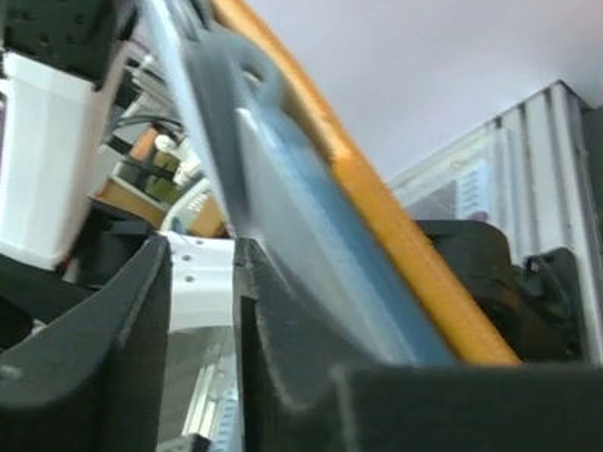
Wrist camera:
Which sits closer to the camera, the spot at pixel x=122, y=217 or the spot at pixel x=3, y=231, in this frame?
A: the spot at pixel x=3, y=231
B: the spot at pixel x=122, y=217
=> A
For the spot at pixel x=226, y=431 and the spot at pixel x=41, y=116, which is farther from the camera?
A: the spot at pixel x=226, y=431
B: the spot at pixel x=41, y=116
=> A
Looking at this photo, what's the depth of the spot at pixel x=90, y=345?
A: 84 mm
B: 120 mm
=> A
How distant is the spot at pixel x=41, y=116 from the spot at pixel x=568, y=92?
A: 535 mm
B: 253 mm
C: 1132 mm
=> A
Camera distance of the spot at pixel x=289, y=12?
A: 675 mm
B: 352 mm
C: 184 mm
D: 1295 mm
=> A
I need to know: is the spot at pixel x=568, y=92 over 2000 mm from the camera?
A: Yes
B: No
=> B
